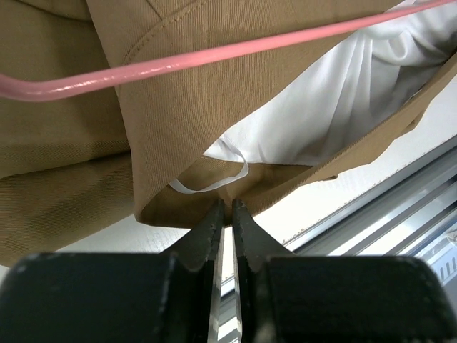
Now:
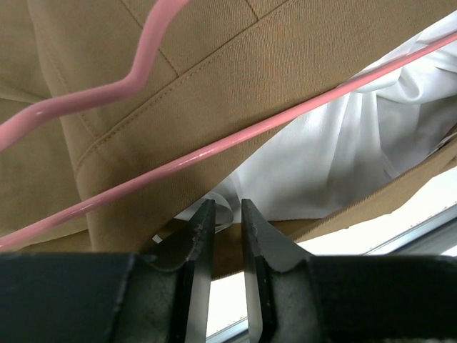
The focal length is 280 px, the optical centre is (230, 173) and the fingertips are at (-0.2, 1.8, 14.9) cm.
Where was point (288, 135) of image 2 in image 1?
[301, 85]
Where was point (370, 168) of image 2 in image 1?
[358, 122]
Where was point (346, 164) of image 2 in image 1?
[343, 117]
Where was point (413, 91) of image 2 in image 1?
[400, 50]
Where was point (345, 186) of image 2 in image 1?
[340, 137]
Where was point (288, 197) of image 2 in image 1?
[294, 144]
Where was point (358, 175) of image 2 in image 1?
[350, 128]
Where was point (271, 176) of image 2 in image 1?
[283, 124]
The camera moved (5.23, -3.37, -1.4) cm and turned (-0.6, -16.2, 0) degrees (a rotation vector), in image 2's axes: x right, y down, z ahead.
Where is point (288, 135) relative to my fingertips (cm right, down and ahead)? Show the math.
Same point in image 1: (301, 85)
Lens distortion: small
Corrected for the turn = (301, 85) rotated by (0.6, 16.2, 0) degrees = (395, 71)
Parallax in x = 395 − 288 = 107 px
Pixels from centre = 395 − 230 = 165 px
Depth = (focal length × move right − pixels from centre × move ahead) ÷ parallax = (280 × 5.23 − 165 × (-1.4)) ÷ 107 = (1464.4 − (-231)) ÷ 107 = 1695.4 ÷ 107 = 15.8 cm
Right of the camera = (x − centre x) × depth ÷ focal length = (288 − 230) × 15.8 ÷ 280 = 3.3 cm
Down from the camera = (y − centre y) × depth ÷ focal length = (135 − 173) × 15.8 ÷ 280 = -2.1 cm
Offset = (right, down, depth) − fingertips = (3.3, -2.1, 15.8) − (-0.2, 1.8, 14.9) = (3.5, -3.9, 0.9) cm
Between the fingers? no
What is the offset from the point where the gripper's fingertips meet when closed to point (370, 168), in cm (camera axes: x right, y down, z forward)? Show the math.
Same point in image 1: (358, 122)
Lens distortion: small
Corrected for the turn = (358, 122) rotated by (0.6, 16.2, 0) degrees = (472, 108)
Parallax in x = 472 − 370 = 102 px
Pixels from centre = 472 − 230 = 242 px
Depth = (focal length × move right − pixels from centre × move ahead) ÷ parallax = (280 × 5.23 − 242 × (-1.4)) ÷ 102 = (1464.4 − (-338.8)) ÷ 102 = 1803.2 ÷ 102 = 17.7 cm
Right of the camera = (x − centre x) × depth ÷ focal length = (370 − 230) × 17.7 ÷ 280 = 8.8 cm
Down from the camera = (y − centre y) × depth ÷ focal length = (168 − 173) × 17.7 ÷ 280 = -0.3 cm
Offset = (right, down, depth) − fingertips = (8.8, -0.3, 17.7) − (-0.2, 1.8, 14.9) = (9.0, -2.1, 2.8) cm
Between the fingers? no
